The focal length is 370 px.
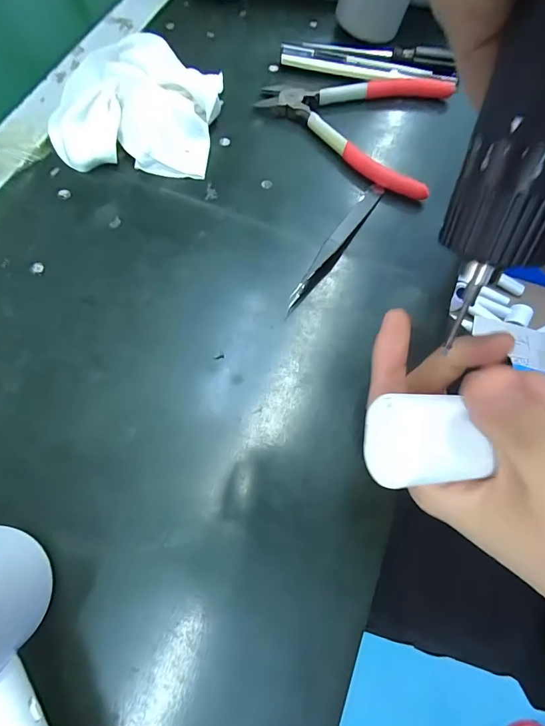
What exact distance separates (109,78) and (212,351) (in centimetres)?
21.2

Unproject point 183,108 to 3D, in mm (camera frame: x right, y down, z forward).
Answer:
(-60, -172, 262)

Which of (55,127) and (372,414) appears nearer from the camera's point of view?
(372,414)

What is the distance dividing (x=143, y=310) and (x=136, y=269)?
0.101 feet

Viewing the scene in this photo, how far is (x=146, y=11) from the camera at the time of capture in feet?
1.119

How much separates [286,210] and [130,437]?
0.176m

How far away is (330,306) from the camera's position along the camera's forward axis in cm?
23.0

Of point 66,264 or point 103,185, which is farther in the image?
point 103,185

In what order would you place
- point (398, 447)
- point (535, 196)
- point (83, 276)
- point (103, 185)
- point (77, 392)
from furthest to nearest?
point (103, 185)
point (83, 276)
point (77, 392)
point (398, 447)
point (535, 196)

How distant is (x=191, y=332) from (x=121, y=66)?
20.0cm

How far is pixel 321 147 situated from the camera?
0.285m

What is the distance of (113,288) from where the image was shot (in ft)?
0.758

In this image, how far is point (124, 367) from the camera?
20.8 cm

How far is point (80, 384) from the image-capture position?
204 millimetres

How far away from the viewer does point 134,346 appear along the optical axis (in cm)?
21.5

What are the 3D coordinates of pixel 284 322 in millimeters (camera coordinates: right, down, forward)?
(7, -23, 224)

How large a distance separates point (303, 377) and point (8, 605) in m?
0.164

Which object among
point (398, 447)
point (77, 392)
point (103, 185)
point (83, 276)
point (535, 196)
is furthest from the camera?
point (103, 185)

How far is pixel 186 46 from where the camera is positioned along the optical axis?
0.337 metres

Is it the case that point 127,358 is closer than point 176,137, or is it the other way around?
point 127,358

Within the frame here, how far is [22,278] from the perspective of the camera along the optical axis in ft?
0.762

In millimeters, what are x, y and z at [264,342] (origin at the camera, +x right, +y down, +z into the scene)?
(-4, -12, 219)

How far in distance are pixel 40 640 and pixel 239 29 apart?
46.3cm
